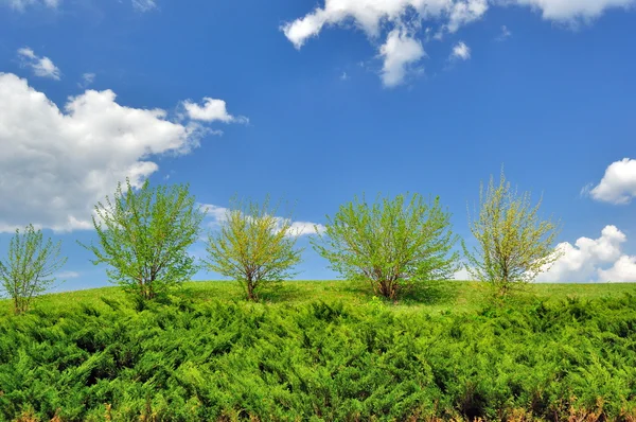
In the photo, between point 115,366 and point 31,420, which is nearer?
point 31,420

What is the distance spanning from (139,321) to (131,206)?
13.9 metres

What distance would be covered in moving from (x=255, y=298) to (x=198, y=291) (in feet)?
11.3

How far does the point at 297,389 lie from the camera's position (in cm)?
529

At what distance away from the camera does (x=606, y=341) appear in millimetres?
7027

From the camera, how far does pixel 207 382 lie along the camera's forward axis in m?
5.60

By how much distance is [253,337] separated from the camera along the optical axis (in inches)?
285

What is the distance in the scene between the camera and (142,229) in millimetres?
19922

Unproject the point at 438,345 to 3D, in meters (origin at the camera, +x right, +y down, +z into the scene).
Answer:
(1.63, 1.82, 6.22)

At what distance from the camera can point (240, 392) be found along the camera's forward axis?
17.0 feet

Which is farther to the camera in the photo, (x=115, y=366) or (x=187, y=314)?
(x=187, y=314)

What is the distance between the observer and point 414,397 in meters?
5.10

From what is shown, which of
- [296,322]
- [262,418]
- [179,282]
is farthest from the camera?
[179,282]

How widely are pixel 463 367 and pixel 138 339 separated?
4596 millimetres

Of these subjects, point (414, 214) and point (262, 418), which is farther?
point (414, 214)

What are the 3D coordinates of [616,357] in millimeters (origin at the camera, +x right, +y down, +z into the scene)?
(4055, 1995, 6238)

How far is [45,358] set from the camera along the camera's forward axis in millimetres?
6270

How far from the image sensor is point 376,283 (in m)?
21.6

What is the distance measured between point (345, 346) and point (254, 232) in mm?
15976

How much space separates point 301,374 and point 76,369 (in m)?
3.03

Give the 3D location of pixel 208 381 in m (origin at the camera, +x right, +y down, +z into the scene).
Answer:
(-1.36, 2.11, 5.69)

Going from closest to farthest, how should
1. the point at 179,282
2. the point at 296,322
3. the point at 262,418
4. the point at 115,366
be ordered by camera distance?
the point at 262,418 < the point at 115,366 < the point at 296,322 < the point at 179,282

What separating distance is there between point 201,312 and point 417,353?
4361 millimetres
